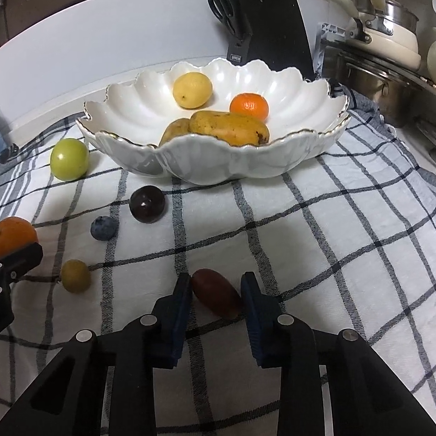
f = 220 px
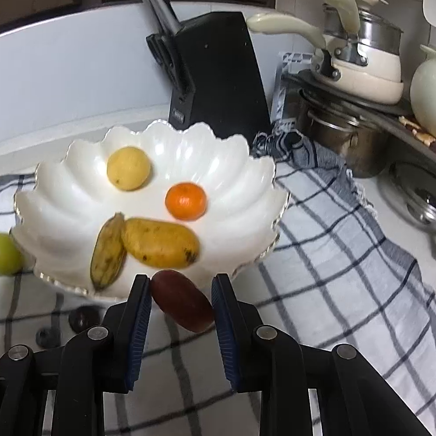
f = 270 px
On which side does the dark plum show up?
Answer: left
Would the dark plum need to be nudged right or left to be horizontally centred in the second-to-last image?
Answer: right
